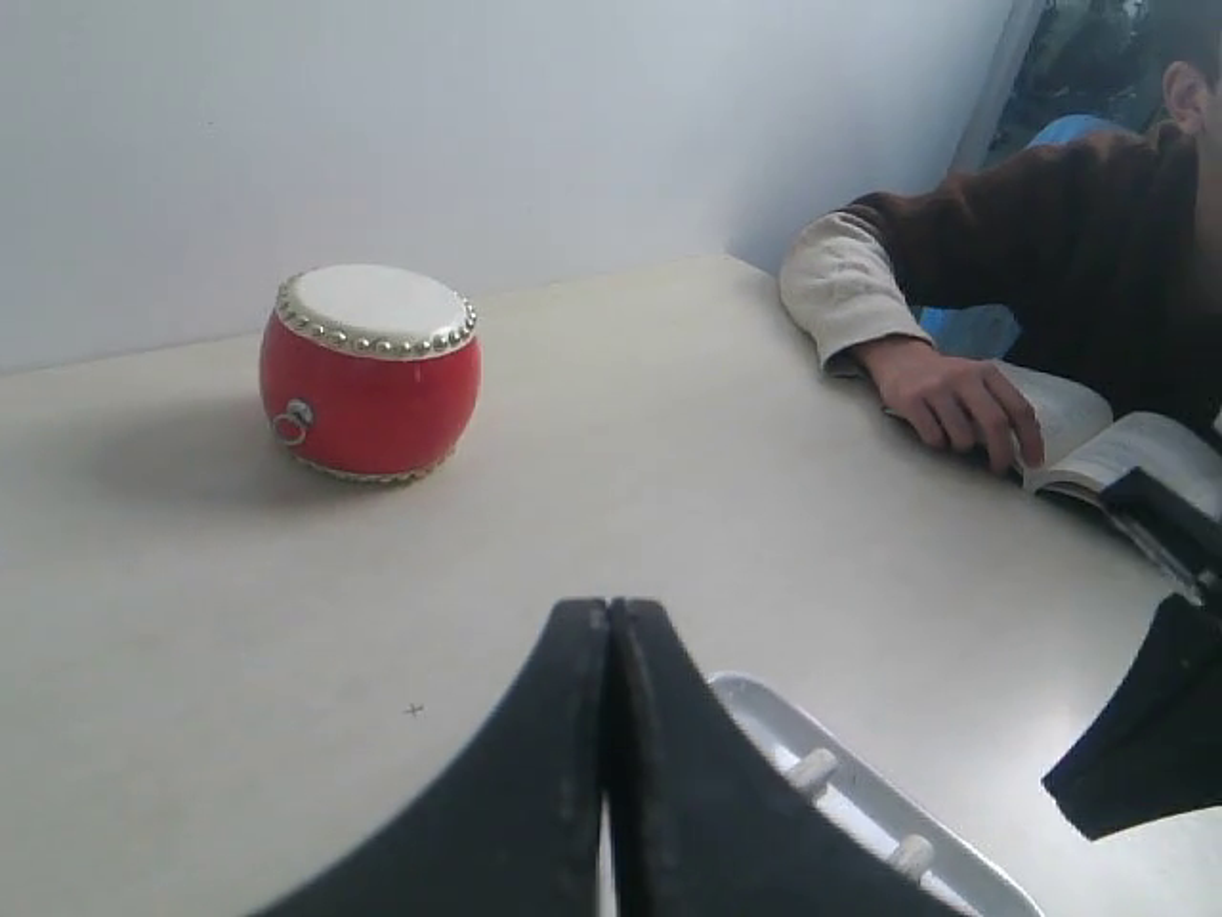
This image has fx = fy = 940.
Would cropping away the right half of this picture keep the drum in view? Yes.
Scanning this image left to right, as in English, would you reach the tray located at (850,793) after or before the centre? After.
